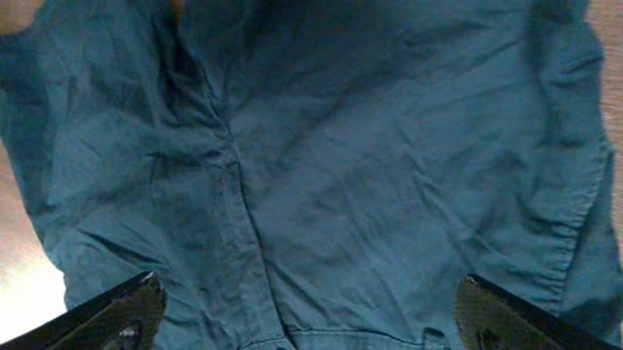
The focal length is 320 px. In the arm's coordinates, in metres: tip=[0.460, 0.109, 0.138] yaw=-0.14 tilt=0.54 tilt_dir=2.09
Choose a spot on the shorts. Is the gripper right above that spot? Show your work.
Shorts: pixel (331, 166)
Going straight down, the gripper lands at: (378, 219)
Error right in the picture: about -0.035 m
Error up in the picture: about 0.040 m
Picture right, in the arm's axes = (cos(yaw), sin(yaw)) = (cos(-0.14), sin(-0.14)) = (0.990, -0.140)
Picture up, in the arm's axes = (-sin(yaw), cos(yaw)) = (0.140, 0.990)
Move = error right * picture right + error up * picture up = -0.035 * (0.990, -0.140) + 0.040 * (0.140, 0.990) = (-0.029, 0.045) m
Target = tip + move = (0.460, 0.109) + (-0.029, 0.045) = (0.431, 0.154) m
Distance to move = sqrt((-0.029)^2 + 0.045^2) = 0.054 m
Lined up (within 0.02 m)? 0.054 >= 0.02, so no
